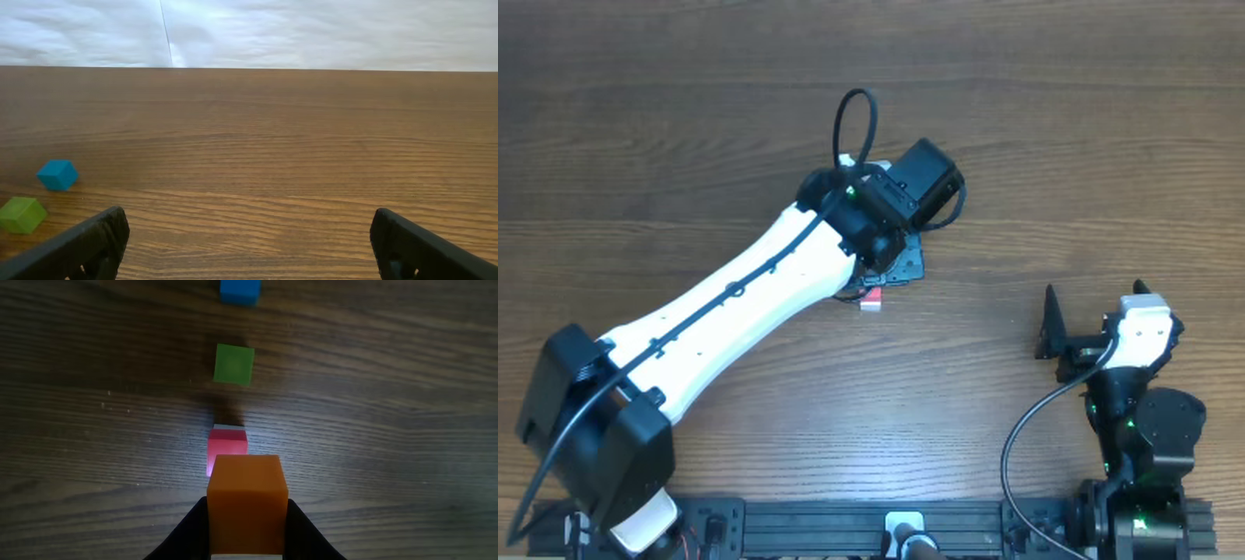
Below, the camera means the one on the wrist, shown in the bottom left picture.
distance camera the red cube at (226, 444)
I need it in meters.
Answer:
Its depth is about 0.162 meters.
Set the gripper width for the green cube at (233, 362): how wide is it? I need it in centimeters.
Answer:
About 2.6 centimeters.
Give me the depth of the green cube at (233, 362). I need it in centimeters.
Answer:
It's 17.3 centimeters away.
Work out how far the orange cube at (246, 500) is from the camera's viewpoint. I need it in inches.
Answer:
About 3.2 inches.
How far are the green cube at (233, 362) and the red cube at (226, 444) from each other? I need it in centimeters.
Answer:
Somewhere around 5.6 centimeters.
